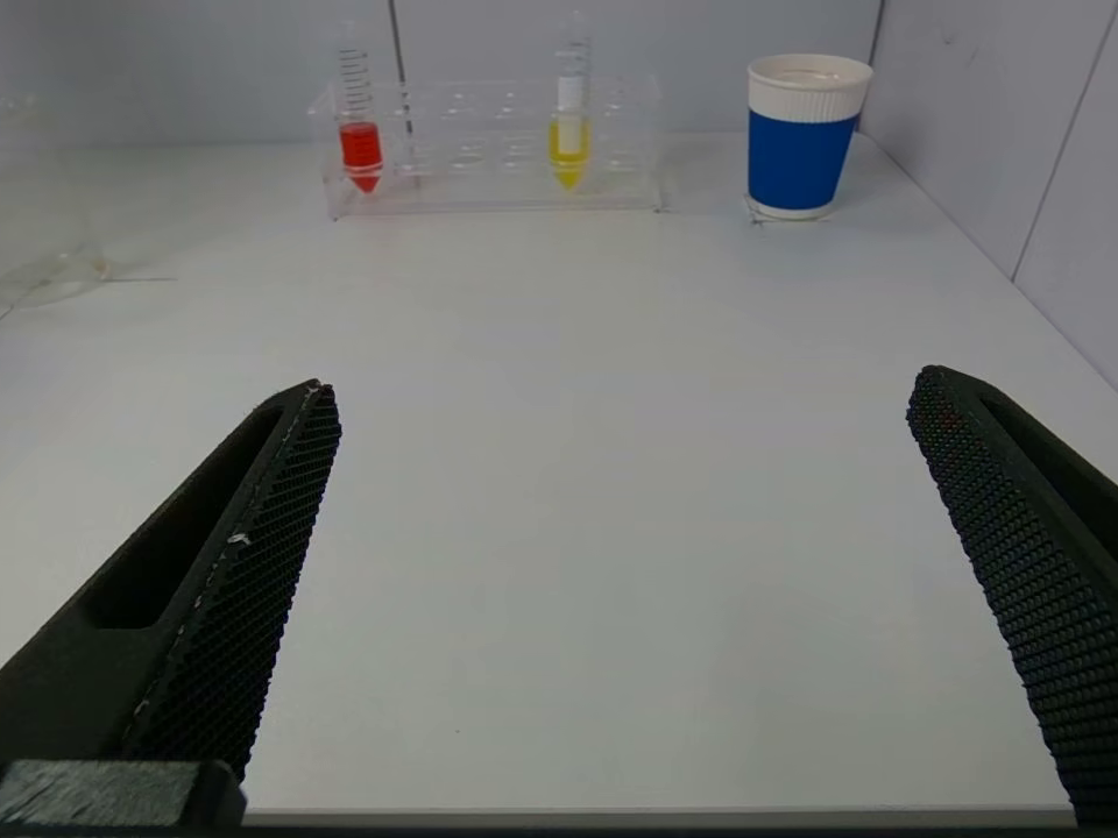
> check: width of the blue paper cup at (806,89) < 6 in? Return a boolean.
true
